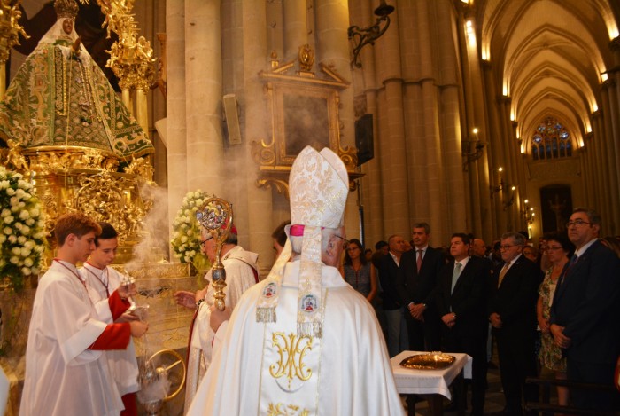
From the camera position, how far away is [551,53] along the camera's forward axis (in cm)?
3700

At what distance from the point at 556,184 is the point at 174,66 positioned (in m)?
44.9

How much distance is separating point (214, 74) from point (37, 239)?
10.5 feet

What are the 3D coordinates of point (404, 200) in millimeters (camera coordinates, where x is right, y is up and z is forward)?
(2140, 161, 12477)

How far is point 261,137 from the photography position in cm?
656

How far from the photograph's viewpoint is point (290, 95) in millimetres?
6617

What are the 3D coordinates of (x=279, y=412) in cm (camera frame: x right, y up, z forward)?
(-13, -86, 230)

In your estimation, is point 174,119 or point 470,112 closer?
point 174,119

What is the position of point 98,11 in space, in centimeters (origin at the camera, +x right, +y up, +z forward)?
(-452, 421, 1177)

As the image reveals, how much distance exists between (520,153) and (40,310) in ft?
136

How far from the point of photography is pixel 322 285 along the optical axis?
231 cm

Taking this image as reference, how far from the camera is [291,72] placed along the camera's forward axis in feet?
22.4

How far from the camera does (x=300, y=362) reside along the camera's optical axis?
231 centimetres

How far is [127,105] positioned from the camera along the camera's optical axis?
6.96 meters

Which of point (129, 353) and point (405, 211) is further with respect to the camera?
point (405, 211)

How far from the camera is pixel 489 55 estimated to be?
26.4m

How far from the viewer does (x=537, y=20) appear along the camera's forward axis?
31594 mm

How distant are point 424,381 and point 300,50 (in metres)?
4.35

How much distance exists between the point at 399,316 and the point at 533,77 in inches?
1506

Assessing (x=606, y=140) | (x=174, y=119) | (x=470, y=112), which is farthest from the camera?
(x=606, y=140)

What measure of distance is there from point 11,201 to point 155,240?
2481 mm

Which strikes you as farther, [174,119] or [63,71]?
[174,119]

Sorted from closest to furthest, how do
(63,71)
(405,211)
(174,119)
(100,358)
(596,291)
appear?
(100,358), (596,291), (63,71), (174,119), (405,211)
